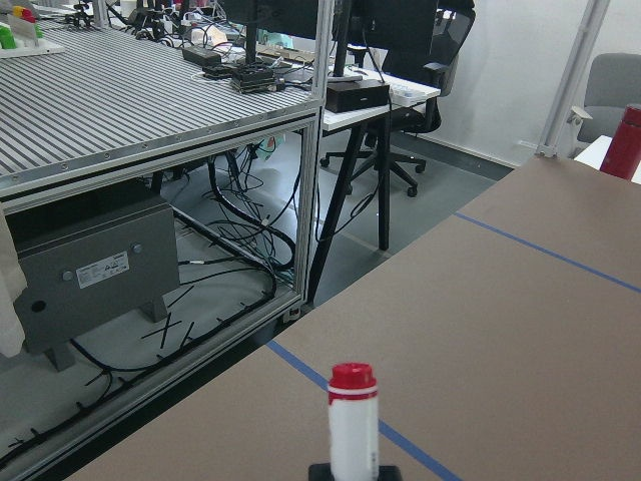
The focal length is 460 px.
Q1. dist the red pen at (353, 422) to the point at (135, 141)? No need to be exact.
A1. Close to 36in.

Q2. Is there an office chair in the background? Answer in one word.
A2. Yes

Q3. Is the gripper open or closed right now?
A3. The gripper looks closed around the white object with the red top.

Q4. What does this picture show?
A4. It shows a lab or office workspace with a brown surface marked by blue lines, a metal-framed bench, desks with equipment, office chairs and a white object with a red cap in the foreground.

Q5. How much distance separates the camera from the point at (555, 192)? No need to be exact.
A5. About 32in from the camera.

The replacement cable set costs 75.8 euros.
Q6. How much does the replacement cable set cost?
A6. 75.8 euros

